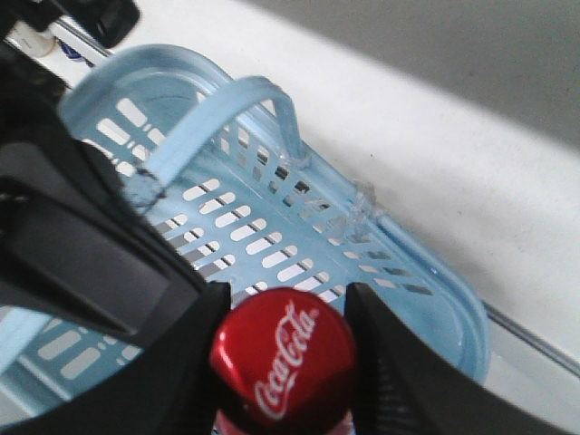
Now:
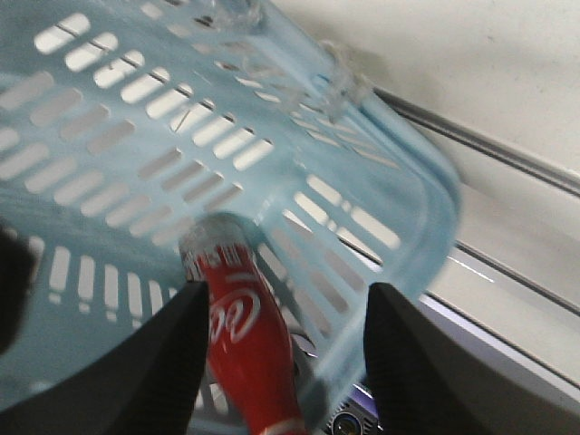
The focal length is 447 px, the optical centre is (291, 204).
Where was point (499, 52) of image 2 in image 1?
[464, 221]
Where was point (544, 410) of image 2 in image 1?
on the gripper
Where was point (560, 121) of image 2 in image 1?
[502, 277]
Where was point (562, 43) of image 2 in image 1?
[507, 223]
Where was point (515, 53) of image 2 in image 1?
[474, 224]
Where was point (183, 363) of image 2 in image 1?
on the gripper
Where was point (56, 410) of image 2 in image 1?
on the gripper
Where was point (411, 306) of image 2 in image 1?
on the gripper
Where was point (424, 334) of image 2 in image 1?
on the gripper
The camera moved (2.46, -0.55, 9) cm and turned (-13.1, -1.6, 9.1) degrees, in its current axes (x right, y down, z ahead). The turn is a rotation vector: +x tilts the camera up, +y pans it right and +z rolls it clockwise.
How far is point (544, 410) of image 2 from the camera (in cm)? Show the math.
In image 1: it moves with the camera, so can't triangulate
Depth by eye: about 6.6 cm
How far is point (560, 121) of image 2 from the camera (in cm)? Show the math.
In image 1: (502, 277)
Lens distortion: small
With the camera's turn undone = (502, 277) rotated by (13.1, 1.6, -9.1) degrees = (518, 139)
Shift in x = 518 - 560 = -42 px
Pixels from centre = 518 - 291 = 227 px
Depth = (focal length * move right - pixels from centre * move ahead) / shift = (447 * 2.46 - 227 * 9) / (-42) = (1099.62 - 2043) / (-42) = -943.38 / (-42) = 22.5 cm
